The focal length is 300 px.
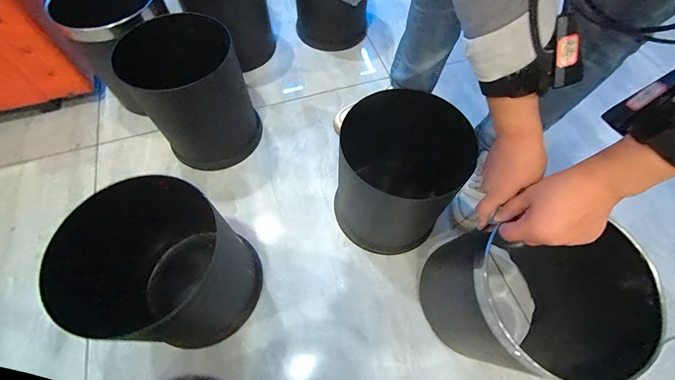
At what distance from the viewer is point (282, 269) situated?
0.631m

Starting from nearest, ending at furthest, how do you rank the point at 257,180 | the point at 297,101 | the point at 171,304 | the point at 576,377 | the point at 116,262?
the point at 576,377, the point at 116,262, the point at 171,304, the point at 257,180, the point at 297,101

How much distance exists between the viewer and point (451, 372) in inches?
21.44

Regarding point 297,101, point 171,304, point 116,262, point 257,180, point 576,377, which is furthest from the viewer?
point 297,101

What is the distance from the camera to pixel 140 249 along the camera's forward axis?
1.824 feet

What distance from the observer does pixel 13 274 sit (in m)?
0.620

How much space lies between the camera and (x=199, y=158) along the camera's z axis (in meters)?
0.729

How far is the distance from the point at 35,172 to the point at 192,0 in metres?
0.558

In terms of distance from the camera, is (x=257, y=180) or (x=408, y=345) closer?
(x=408, y=345)

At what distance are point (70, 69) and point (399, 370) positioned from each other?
101.2 cm

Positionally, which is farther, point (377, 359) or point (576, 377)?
point (377, 359)

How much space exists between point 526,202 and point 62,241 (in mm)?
601

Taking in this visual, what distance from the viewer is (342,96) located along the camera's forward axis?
2.829ft

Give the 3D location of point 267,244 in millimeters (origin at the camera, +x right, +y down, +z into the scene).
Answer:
(-151, 116, 652)

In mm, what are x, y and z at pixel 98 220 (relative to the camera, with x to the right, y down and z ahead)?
(-359, 45, 456)

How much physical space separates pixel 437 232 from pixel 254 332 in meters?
0.425

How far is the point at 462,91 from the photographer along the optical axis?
0.896m

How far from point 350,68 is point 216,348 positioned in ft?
2.579

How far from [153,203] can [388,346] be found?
0.496m

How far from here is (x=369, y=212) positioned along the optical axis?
1.867 ft

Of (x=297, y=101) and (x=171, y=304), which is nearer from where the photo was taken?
(x=171, y=304)

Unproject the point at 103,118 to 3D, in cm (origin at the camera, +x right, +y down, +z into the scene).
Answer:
(-60.9, -18.7, 79.2)

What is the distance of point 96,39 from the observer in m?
0.606
